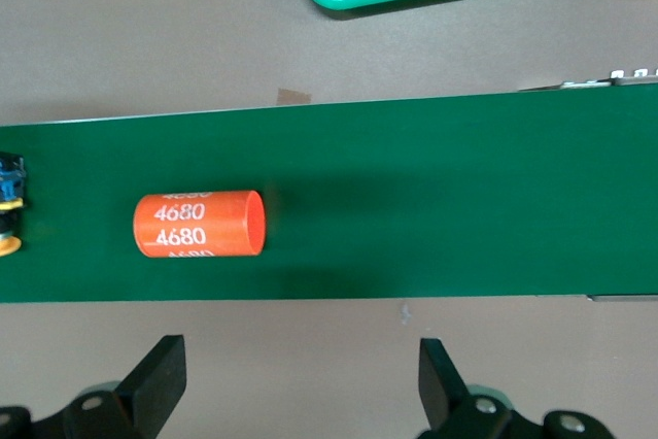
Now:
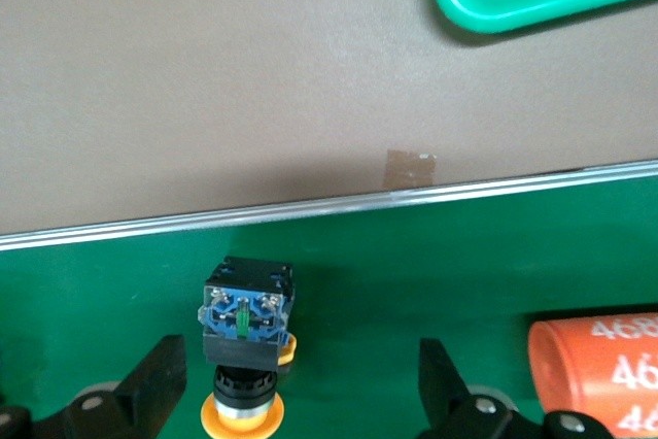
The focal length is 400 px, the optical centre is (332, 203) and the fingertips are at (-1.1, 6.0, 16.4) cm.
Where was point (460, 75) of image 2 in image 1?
[328, 38]
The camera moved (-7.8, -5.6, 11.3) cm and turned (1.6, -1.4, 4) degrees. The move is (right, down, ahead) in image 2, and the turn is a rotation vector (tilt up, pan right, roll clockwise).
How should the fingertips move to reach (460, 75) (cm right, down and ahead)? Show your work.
In image 1: (328, 38)
Lens distortion: small
Corrected for the turn = (328, 38) rotated by (-1.6, 1.4, -4) degrees = (327, 51)
Disparity in x = 327 - 460 = -133 px
Pixels from centre = 327 - 332 = -5 px
Depth = (focal length * move right - pixels from centre * move ahead) / disparity = (400 * (-7.8) - (-5) * 11.3) / (-133) = (-3120 - (-56.5)) / (-133) = -3063.5 / (-133) = 23.0 cm
Right of the camera = (x - centre x) * depth / focal length = (460 - 332) * 23.0 / 400 = 7.4 cm
Down from the camera = (y - centre y) * depth / focal length = (75 - 203) * 23.0 / 400 = -7.4 cm
From the fingertips = (right, down, depth) - fingertips = (7.4, -7.4, 23.0) - (-1.1, 6.0, 16.4) = (8.5, -13.4, 6.6) cm
Would closing now pinch that exact spot? no
